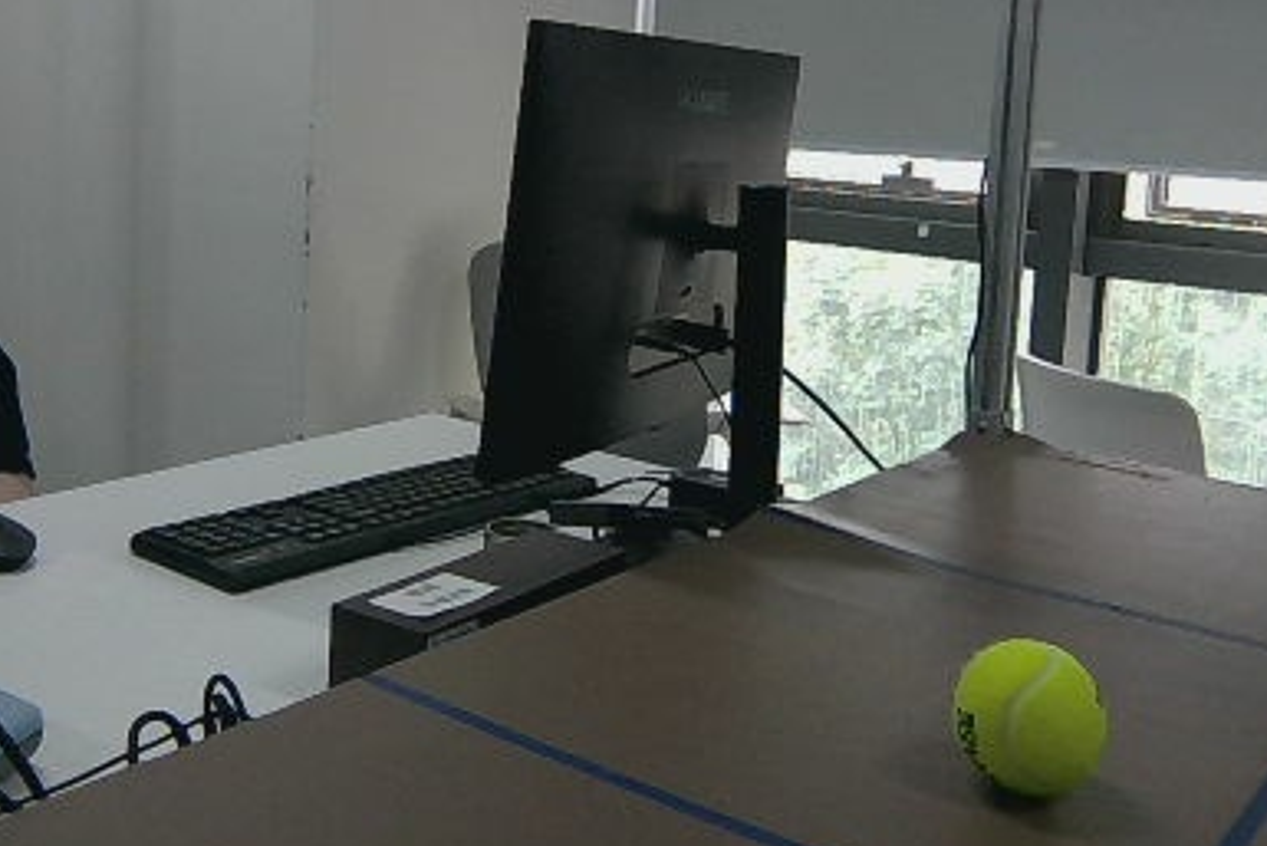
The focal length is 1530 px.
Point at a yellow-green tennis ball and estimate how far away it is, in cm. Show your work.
Pixel: (1031, 725)
Opposite edges: (1030, 640), (1030, 794)
Span in pixels = 794 - 640 = 154 px
Physical span ≈ 6.7 cm
Distance from the camera = focal length · physical span / span in pixels = 1530 · 6.7 / 154 = 66.6 cm
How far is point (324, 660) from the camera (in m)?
1.069
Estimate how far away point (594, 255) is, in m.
1.128
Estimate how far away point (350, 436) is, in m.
1.712
